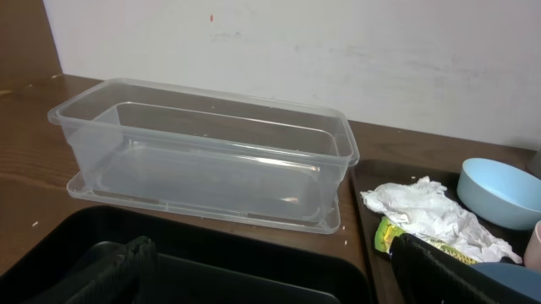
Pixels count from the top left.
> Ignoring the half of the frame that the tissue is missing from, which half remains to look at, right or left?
Right.
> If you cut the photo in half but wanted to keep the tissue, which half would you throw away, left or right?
Left.
